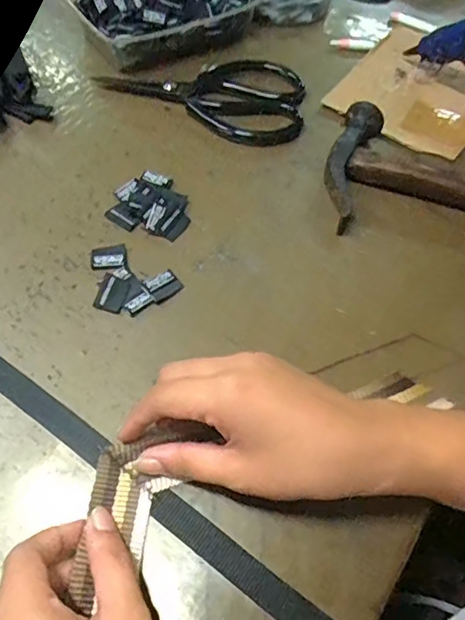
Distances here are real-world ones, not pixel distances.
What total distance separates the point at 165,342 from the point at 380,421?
0.463 feet

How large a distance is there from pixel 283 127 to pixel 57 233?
0.689 ft

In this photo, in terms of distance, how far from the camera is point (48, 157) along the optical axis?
421mm

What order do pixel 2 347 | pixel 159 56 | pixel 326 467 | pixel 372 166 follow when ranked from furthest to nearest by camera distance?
pixel 159 56 > pixel 372 166 > pixel 2 347 > pixel 326 467

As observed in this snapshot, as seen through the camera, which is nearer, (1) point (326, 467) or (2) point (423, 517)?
(1) point (326, 467)

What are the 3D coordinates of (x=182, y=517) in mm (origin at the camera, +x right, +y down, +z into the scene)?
(-26, 110, 276)

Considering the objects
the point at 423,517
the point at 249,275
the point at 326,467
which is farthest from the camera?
the point at 249,275

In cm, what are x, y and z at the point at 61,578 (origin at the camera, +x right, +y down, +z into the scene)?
(-7.9, 12.5, 24.3)

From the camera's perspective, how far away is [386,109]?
1.513 feet

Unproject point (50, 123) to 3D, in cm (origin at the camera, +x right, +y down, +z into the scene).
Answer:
(-15.6, -16.0, 44.0)

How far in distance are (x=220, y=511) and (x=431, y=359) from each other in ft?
0.546

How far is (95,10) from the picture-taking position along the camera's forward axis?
48.0 centimetres

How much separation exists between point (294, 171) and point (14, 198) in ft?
0.723

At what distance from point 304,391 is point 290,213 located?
0.616 feet

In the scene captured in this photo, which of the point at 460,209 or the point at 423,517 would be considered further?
the point at 460,209

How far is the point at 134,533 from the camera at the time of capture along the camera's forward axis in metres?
0.267

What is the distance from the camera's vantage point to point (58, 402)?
1.004 ft

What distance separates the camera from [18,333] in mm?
328

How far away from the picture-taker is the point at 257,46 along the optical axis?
0.517 metres

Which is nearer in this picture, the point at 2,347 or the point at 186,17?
the point at 2,347

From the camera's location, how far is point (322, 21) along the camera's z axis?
555mm

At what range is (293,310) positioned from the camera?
1.153 ft

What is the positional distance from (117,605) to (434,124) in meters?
0.447
